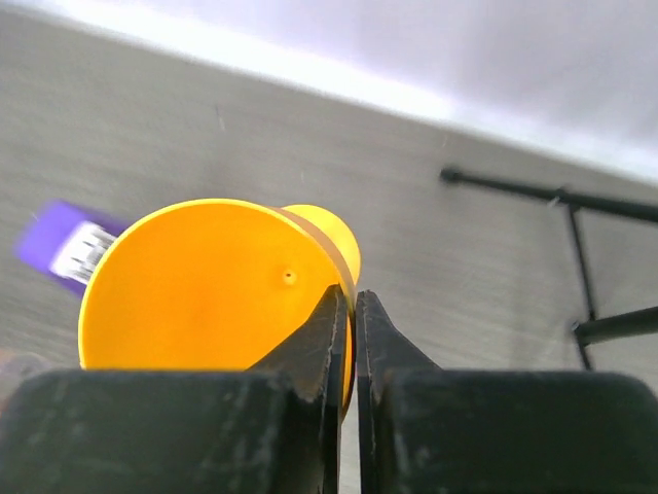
Q1. The point at x=645, y=48 and the point at x=645, y=209: which of them is farther from the lens?
A1. point at x=645, y=48

Q2. Using depth, how far is the point at x=170, y=268 from the point at x=638, y=331 (centimeters)? Digits only.
A2. 33.6

Q3. Is the point at x=638, y=331 in excess of 20 centimetres from the lens? Reply YES or NO.
A3. YES

